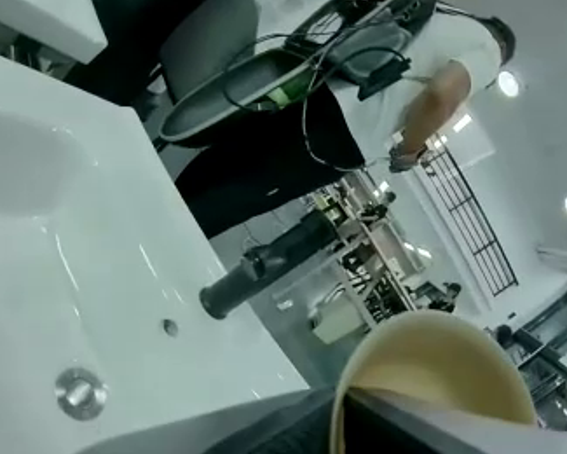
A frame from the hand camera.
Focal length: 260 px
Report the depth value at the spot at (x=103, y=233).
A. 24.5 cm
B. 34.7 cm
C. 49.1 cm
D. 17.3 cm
A. 24.5 cm
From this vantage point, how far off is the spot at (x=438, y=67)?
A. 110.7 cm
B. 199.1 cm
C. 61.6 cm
C. 61.6 cm
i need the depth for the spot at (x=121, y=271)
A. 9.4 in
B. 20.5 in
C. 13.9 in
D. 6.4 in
A. 9.4 in
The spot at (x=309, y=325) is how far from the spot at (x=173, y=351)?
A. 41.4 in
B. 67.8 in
B. 67.8 in
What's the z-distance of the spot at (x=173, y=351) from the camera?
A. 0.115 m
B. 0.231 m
B. 0.231 m
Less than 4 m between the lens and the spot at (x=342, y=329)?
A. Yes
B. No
A. Yes
